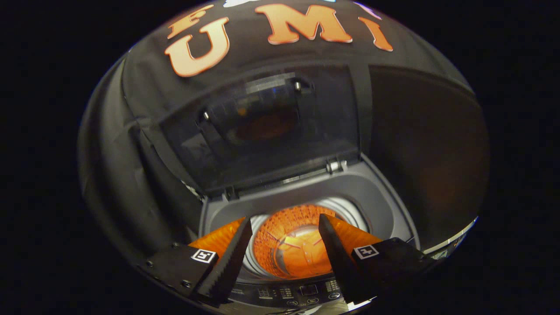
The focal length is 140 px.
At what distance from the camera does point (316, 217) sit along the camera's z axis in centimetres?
28.3

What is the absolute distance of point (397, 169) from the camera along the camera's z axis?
271 millimetres

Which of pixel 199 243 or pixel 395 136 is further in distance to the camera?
pixel 395 136

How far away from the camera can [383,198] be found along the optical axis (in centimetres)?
20.0

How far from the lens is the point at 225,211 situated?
27.1cm

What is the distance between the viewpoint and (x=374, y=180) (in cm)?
23.4

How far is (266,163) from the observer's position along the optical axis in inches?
11.43

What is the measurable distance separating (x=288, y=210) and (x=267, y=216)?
53mm

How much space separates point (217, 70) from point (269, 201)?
554 millimetres

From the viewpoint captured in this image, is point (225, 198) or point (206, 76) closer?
point (225, 198)

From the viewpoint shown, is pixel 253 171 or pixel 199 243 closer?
pixel 199 243

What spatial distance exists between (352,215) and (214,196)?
1.066 feet

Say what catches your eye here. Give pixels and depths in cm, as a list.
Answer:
- top-loading washing machine (350, 188): 28.6 cm

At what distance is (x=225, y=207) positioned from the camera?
0.270 metres

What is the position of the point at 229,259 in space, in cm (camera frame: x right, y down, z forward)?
(-3.6, 7.7, 6.4)

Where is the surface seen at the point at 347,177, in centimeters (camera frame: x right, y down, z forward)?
(13.2, 4.3, 27.1)

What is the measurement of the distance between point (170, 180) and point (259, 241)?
339 mm

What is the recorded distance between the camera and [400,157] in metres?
0.259
